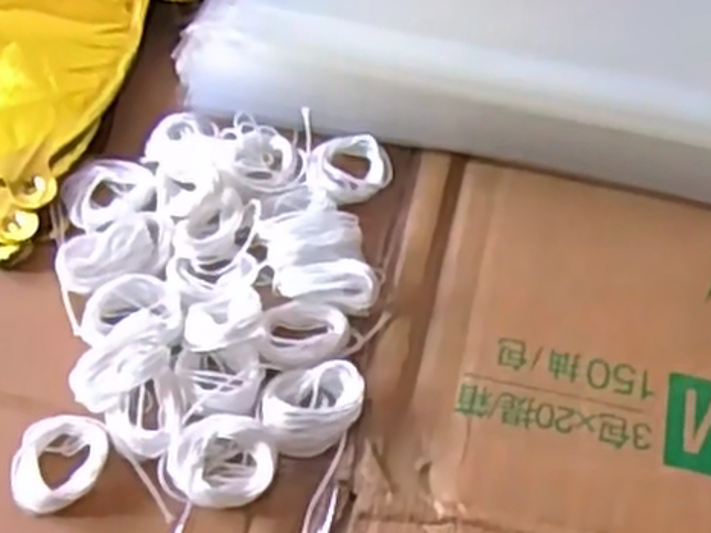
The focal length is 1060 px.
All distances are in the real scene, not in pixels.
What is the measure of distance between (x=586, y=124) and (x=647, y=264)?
5.4cm

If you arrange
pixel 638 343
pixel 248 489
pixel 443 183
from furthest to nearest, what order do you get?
pixel 443 183 → pixel 638 343 → pixel 248 489

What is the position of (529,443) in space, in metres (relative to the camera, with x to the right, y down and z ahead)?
(0.053, 0.054, 0.325)

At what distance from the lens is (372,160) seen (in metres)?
0.382

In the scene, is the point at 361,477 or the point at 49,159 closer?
the point at 361,477

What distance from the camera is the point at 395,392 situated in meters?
0.335

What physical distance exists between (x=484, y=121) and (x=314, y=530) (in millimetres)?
159

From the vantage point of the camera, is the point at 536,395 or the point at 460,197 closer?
the point at 536,395

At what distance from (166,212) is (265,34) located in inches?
2.76

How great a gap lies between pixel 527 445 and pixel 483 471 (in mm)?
17

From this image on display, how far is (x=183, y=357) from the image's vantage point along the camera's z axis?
0.336m

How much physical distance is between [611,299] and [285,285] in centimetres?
11.0

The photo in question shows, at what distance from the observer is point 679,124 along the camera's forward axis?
1.209 feet

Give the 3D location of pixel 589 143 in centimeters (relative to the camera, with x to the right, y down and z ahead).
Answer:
(8.4, -4.4, 37.9)

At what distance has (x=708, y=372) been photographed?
0.340m

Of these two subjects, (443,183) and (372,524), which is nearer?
(372,524)

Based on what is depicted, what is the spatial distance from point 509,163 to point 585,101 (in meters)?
0.035

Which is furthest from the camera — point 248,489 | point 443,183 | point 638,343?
point 443,183

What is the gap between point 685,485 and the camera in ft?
1.041

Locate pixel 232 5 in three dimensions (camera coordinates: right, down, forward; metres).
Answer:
(-0.045, -0.096, 0.392)

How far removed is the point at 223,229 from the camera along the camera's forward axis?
1.177 feet

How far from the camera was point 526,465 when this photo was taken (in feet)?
1.052

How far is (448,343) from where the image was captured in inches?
13.59
